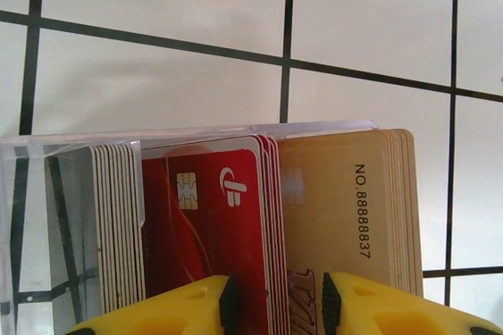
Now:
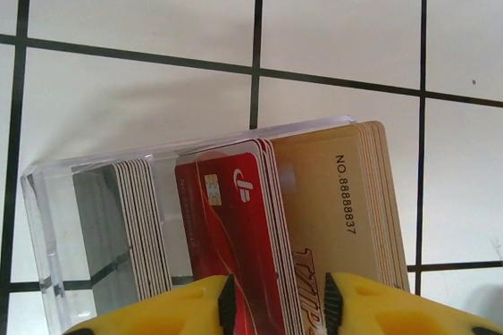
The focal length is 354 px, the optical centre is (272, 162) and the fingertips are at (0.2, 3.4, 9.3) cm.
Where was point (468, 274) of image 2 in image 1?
[494, 279]
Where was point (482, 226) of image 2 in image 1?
out of view
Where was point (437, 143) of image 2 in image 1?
[467, 143]
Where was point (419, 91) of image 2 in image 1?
[449, 88]
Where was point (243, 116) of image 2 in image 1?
[272, 110]
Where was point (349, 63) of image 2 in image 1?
[380, 57]
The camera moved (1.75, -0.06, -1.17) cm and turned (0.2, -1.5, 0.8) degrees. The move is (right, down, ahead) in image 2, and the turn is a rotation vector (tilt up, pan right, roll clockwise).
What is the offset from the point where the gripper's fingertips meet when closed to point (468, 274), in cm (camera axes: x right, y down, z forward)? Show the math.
Match in image 1: (494, 279)
Lens distortion: small
With the camera's turn undone = (494, 279) rotated by (-0.2, 1.5, -0.8) degrees = (509, 279)
Disparity in x = 509 - 468 = 41 px
Pixels from centre = 509 - 272 = 237 px
Depth = (focal length × move right - pixels from centre × move ahead) / disparity = (354 × 1.75 - 237 × (-1.17)) / 41 = (619.5 - (-277.29)) / 41 = 896.79 / 41 = 21.9 cm
Right of the camera ≈ 12.3 cm
Down from the camera ≈ 7.0 cm
From the fingertips = (right, down, depth) - fingertips = (12.3, 7.0, 21.9) - (0.2, 3.4, 9.3) = (12.1, 3.6, 12.6) cm
Between the fingers? no
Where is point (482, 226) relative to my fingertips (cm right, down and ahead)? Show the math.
Match in image 1: out of view, so can't triangulate
Estimated depth ≈ 21.5 cm
Right of the camera = (x - centre x) × depth / focal length = (482 - 272) × 21.5 / 354 = 12.8 cm
Down from the camera = (y - centre y) × depth / focal length = (226 - 162) × 21.5 / 354 = 3.9 cm
From the fingertips = (right, down, depth) - fingertips = (12.8, 3.9, 21.5) - (0.2, 3.4, 9.3) = (12.6, 0.5, 12.2) cm
Between the fingers? no
